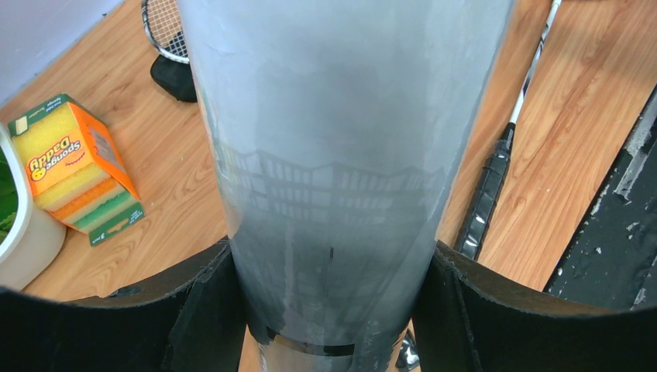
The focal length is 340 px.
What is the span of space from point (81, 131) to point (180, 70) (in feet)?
0.462

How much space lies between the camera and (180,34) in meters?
0.467

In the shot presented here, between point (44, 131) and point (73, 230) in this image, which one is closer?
point (44, 131)

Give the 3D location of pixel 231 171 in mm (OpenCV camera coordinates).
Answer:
(-23, -4, 74)

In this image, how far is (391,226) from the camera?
0.074 metres

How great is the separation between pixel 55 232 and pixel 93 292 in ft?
0.257

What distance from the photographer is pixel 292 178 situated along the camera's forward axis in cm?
6.6

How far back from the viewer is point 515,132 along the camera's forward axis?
377 mm

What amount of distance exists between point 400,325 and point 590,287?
0.302 m

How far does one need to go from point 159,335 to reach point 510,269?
338mm

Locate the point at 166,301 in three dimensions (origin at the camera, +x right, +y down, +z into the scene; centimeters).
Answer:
(-3.3, 2.2, 6.6)

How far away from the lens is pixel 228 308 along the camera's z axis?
10.3 cm

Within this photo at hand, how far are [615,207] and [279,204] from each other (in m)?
0.395

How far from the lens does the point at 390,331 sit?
0.102 m

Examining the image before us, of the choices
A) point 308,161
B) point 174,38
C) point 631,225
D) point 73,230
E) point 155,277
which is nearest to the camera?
point 308,161

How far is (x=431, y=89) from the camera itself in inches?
2.29

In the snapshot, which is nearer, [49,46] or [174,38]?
[174,38]

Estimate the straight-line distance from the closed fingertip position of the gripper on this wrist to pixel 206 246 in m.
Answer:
0.265

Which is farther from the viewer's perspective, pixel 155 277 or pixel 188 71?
pixel 188 71

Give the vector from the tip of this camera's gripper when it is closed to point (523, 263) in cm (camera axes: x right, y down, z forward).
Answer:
(18.7, 5.5, 17.7)

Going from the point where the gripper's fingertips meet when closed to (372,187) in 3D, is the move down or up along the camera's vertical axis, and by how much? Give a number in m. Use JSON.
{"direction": "up", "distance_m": 0.018}

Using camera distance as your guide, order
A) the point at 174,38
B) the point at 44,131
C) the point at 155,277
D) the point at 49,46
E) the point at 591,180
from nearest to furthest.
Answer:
the point at 155,277
the point at 591,180
the point at 44,131
the point at 174,38
the point at 49,46

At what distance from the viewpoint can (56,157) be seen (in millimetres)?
353

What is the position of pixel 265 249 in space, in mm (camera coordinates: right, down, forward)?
(-17, 15, 82)

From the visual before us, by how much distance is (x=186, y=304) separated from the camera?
0.240ft

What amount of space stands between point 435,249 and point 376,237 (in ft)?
0.138

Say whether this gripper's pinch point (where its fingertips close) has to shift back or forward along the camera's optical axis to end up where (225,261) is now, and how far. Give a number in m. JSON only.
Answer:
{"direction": "back", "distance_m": 0.050}
